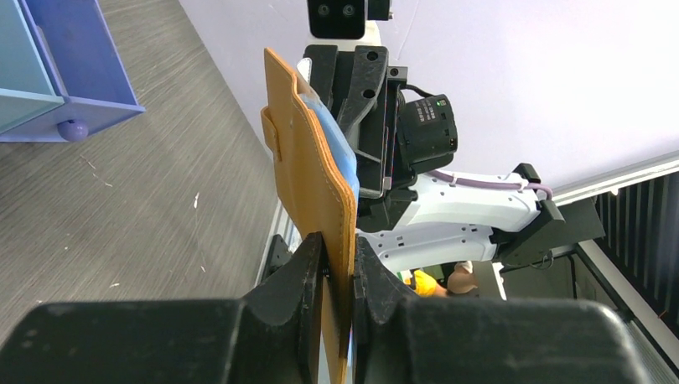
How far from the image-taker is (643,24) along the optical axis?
0.65 m

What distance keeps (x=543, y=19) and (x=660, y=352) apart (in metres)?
3.74

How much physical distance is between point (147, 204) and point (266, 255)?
0.25 m

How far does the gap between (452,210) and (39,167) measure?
39.2cm

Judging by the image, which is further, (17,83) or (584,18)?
(584,18)

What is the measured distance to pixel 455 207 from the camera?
0.41 metres

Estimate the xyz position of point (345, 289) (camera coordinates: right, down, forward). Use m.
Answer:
(0.002, 0.030, 0.111)

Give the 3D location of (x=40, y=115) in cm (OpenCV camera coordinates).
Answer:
(-19.9, -5.1, 24.0)

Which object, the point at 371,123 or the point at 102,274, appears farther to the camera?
the point at 102,274

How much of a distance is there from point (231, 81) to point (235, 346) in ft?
2.35

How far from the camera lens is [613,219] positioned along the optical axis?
3.44 metres

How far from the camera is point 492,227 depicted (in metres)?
0.50

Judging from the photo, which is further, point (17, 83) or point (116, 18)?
point (116, 18)

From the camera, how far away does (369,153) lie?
0.764 ft

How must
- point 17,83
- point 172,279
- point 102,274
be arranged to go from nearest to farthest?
1. point 17,83
2. point 102,274
3. point 172,279

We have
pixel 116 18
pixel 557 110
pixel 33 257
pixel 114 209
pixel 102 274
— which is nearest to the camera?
pixel 33 257

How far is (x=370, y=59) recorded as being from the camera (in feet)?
0.79

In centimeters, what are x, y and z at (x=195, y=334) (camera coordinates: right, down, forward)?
(-1.3, 1.3, 3.2)

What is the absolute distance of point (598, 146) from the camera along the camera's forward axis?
2.576 feet

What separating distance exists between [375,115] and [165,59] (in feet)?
1.30

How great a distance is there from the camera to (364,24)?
0.862 feet

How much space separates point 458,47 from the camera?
668 mm

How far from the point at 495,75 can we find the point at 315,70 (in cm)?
57.9
